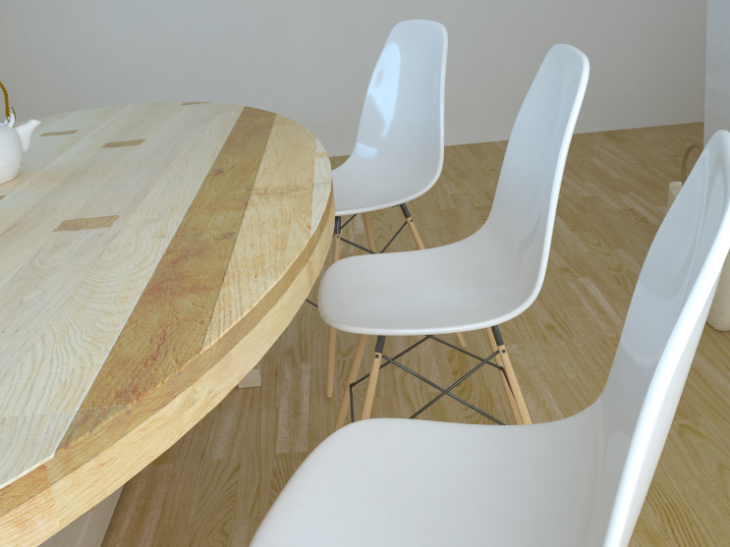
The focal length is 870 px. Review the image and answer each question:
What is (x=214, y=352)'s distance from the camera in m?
0.89

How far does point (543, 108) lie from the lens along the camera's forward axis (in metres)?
1.64

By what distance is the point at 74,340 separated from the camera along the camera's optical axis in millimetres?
923

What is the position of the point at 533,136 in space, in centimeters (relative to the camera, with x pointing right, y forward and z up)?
(33, 168, 27)

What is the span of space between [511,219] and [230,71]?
3296 millimetres

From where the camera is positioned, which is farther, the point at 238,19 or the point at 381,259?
the point at 238,19

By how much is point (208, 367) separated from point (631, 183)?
3.33 meters

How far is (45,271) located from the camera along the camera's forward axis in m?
1.14

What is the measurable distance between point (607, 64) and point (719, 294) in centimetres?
273

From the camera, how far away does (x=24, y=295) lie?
3.50ft

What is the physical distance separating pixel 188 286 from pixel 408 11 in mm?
3896

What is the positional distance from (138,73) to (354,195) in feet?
8.96

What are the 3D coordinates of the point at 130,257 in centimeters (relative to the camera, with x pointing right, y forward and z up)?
(-32, 117, 2)

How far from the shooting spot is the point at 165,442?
826 millimetres

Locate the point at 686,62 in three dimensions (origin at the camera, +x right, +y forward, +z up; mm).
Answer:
(1787, 4803, 1175)

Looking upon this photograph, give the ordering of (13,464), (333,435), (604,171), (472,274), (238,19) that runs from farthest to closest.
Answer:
(238,19)
(604,171)
(472,274)
(333,435)
(13,464)

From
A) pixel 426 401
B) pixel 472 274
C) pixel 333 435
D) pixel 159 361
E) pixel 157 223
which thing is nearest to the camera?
pixel 159 361

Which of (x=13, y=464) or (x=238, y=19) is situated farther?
(x=238, y=19)

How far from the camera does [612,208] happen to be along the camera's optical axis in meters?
3.56

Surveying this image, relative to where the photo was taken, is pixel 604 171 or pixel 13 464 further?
pixel 604 171

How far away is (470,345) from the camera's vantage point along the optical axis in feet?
8.19

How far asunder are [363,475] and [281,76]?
3.88 m

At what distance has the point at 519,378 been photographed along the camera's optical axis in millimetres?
2288
